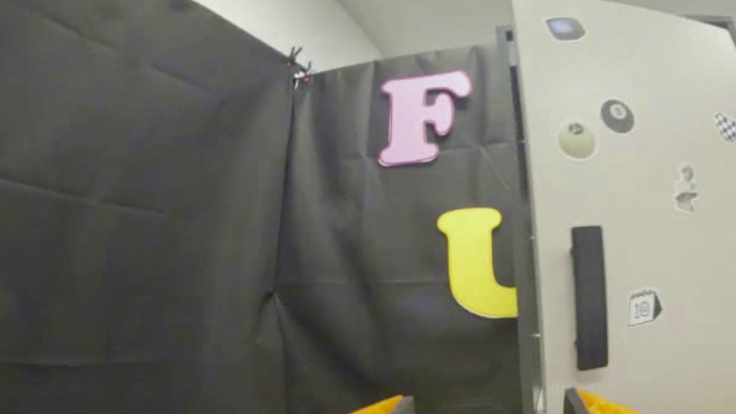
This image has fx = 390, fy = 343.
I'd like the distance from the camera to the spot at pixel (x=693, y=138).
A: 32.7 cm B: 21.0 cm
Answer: A
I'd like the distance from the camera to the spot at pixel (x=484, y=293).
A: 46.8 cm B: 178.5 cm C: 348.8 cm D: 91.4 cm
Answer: D
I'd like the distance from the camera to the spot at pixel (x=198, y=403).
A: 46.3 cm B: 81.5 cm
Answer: B
